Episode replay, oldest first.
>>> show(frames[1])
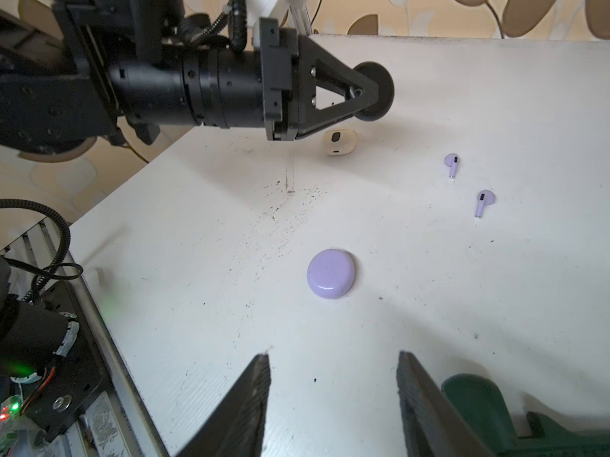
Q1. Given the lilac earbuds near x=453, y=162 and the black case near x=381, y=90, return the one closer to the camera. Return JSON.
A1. {"result": "black case"}

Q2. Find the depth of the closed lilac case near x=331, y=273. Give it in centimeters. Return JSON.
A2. {"result_cm": 25.5}

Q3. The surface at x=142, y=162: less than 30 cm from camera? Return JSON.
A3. {"result": false}

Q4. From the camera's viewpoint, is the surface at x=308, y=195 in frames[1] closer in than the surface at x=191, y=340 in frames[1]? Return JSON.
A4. {"result": false}

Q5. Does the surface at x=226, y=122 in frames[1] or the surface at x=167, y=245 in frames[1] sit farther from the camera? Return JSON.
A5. {"result": "surface at x=167, y=245 in frames[1]"}

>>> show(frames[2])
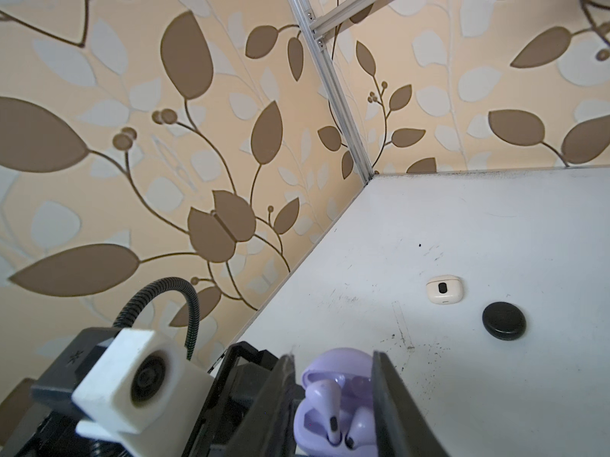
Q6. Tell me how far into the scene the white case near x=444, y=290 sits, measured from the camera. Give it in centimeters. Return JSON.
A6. {"result_cm": 38.4}

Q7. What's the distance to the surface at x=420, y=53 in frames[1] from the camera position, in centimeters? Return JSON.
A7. {"result_cm": 47.1}

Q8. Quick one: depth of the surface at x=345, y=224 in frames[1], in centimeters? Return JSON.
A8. {"result_cm": 30.5}

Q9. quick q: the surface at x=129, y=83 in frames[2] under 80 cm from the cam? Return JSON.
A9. {"result": true}

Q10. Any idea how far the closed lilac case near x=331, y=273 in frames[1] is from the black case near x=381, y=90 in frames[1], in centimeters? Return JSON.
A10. {"result_cm": 17.3}

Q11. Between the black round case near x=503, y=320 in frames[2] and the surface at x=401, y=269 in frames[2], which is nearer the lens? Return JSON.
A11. {"result": "black round case near x=503, y=320 in frames[2]"}

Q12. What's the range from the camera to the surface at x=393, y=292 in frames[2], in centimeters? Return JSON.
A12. {"result_cm": 45.6}

